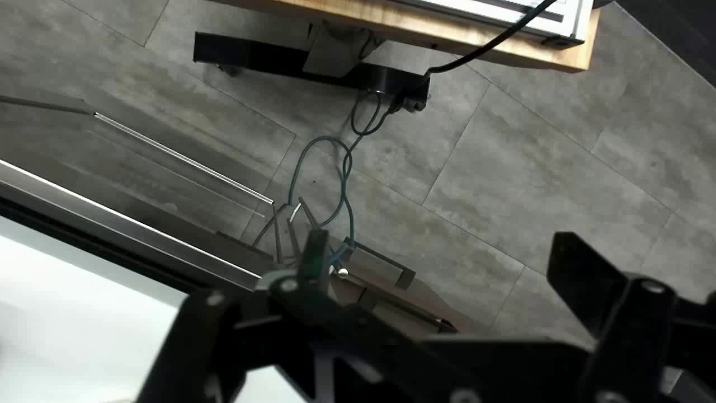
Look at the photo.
Question: For this image, determine the depth of the point at x=314, y=168.
Answer: 1.34 m

Question: Would you say the point at x=395, y=116 lies more than 0.6 m from where the camera is? Return a boolean.
Answer: true

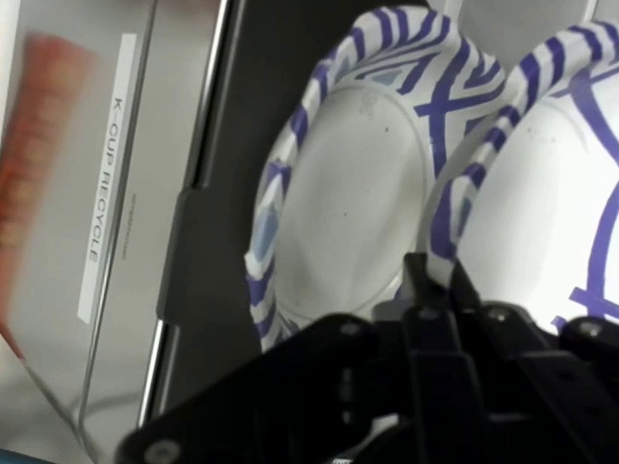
Question: For this image, determine the depth of the point at x=158, y=33.
Answer: 0.21 m

Question: Would you say the point at x=445, y=235 lies more than 0.32 m from where the camera is? Return a boolean.
Answer: false

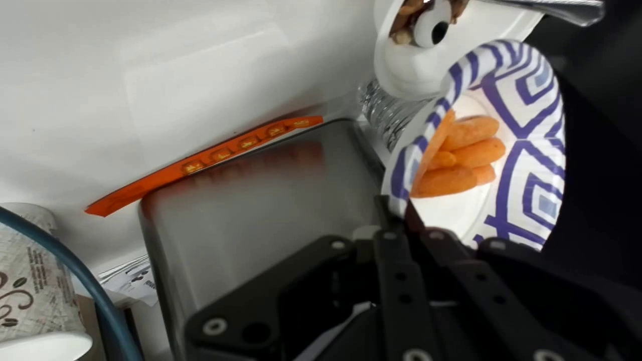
Question: For this image, determine the depth of the point at x=316, y=261.
Answer: 0.11 m

Question: Would you say the point at x=20, y=74 lies more than 0.4 m from where the camera is? Return a boolean.
Answer: false

